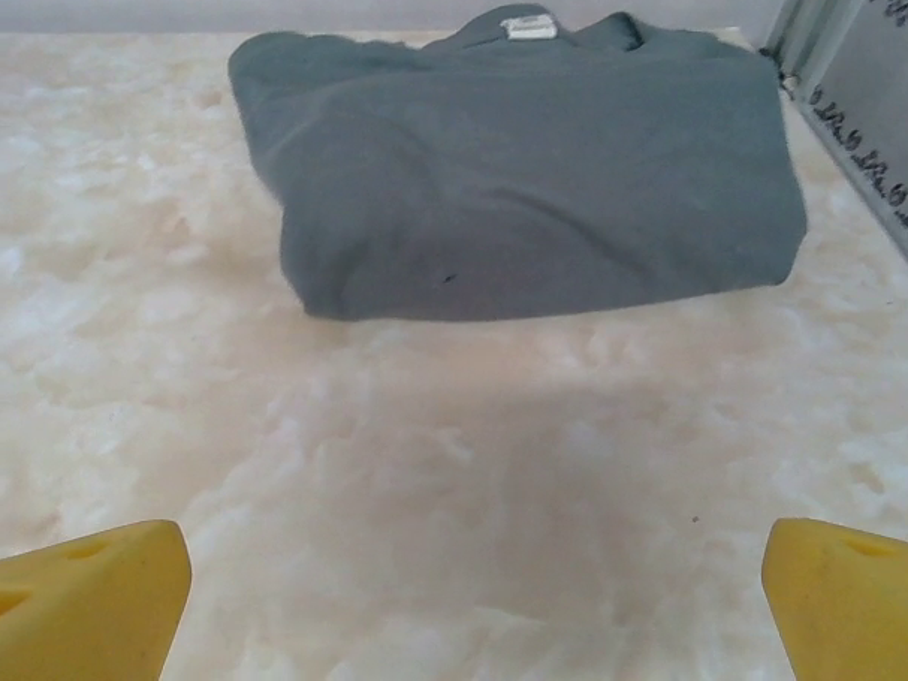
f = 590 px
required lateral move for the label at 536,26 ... right
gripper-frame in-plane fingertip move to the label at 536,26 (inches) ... 1.3 to the right; 3.2 up
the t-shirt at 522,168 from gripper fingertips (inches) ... 7.5
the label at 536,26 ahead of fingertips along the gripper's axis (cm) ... 27.7
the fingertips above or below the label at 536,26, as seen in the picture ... below
